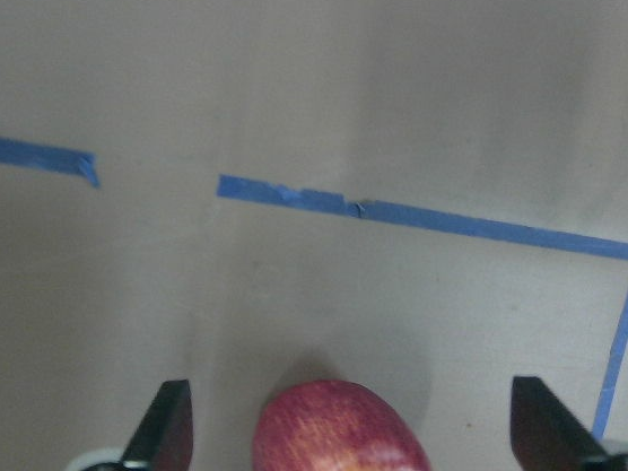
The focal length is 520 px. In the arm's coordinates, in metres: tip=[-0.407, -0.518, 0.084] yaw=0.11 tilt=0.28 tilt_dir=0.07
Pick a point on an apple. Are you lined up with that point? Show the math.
Apple: pixel (340, 428)
Where the gripper would land: (280, 300)
Error right in the picture ≈ 0.014 m
Error up in the picture ≈ -0.043 m
Picture right, in the arm's axes = (cos(yaw), sin(yaw)) = (cos(0.11), sin(0.11)) = (0.994, 0.110)
Picture up, in the arm's axes = (-sin(yaw), cos(yaw)) = (-0.110, 0.994)
Move = error right × picture right + error up × picture up = 0.014 × (0.994, 0.110) + (-0.043) × (-0.110, 0.994) = (0.019, -0.041) m
Target = tip + move = (-0.407, -0.518) + (0.019, -0.041) = (-0.388, -0.559) m
Length of the move = √(0.019² + (-0.041)²) = 0.045 m
Lined up (within 0.02 m)? 0.045 ≥ 0.02, so no
